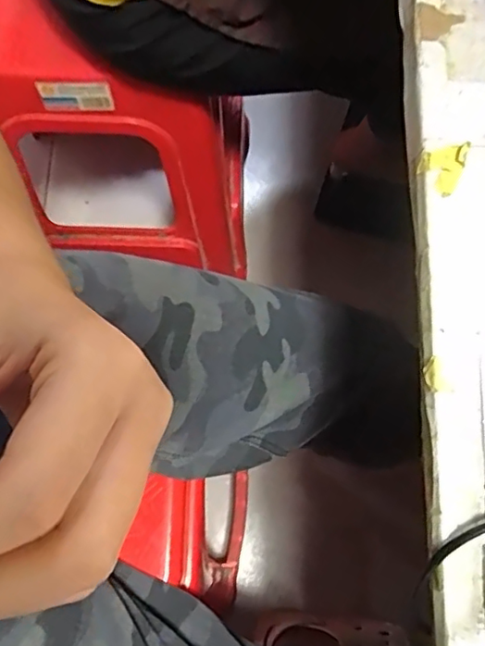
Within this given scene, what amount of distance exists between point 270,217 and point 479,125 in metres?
0.888

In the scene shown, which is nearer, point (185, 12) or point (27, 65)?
point (185, 12)

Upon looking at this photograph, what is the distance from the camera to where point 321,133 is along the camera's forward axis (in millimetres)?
1083

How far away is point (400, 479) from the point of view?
87.3 centimetres

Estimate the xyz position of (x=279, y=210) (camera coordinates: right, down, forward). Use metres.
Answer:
(0.074, -0.213, 1.173)

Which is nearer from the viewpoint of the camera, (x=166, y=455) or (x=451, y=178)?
(x=451, y=178)

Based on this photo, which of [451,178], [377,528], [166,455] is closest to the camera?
[451,178]

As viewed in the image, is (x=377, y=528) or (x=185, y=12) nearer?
(x=185, y=12)

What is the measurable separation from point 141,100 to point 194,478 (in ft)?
1.384

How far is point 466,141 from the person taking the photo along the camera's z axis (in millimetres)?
302

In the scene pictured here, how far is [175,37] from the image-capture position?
21.72 inches

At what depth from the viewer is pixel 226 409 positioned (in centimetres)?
48.1

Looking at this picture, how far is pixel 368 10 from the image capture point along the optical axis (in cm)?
42.1

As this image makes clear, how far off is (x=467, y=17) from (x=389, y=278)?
77.8cm

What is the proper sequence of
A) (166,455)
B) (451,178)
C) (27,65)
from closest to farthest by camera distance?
(451,178) < (166,455) < (27,65)

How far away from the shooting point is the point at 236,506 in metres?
0.842

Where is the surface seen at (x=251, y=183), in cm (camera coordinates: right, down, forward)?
(1.8, -26.6, 118.3)

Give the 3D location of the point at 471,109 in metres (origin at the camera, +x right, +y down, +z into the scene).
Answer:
(0.118, -0.107, 0.311)

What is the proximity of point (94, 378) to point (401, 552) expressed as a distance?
898mm

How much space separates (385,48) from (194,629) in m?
0.479

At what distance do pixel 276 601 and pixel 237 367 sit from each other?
0.599 m

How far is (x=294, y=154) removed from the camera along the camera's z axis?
1120 mm

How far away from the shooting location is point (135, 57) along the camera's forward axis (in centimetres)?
58.1
